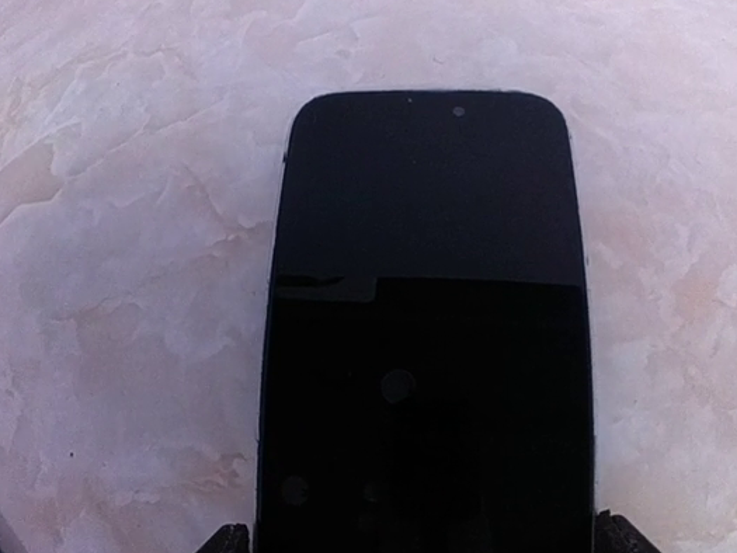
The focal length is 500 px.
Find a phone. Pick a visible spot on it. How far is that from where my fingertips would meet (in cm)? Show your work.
Where the fingertips would meet: pixel (420, 550), depth ≈ 9.4 cm
Phone: pixel (427, 500), depth ≈ 9.6 cm
Ahead = object depth − fingertip depth = 9.6 − 9.4 = 0.2 cm
Right of the fingertips ≈ 0.1 cm
Down from the fingertips ≈ -1.1 cm
Total distance = √(ahead² + right² + down²) = √(0.2² + 0.1² + (-1.1)²) = 1.1 cm
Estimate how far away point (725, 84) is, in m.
0.134
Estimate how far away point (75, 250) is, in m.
0.119
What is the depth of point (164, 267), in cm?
11.7
